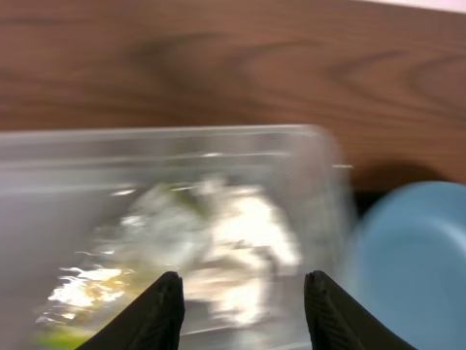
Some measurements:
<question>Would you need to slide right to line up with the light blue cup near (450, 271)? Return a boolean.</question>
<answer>true</answer>
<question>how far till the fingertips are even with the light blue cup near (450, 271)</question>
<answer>roughly 156 millimeters</answer>
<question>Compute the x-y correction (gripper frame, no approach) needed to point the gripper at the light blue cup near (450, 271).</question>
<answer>right 200 millimeters, down 140 millimeters</answer>
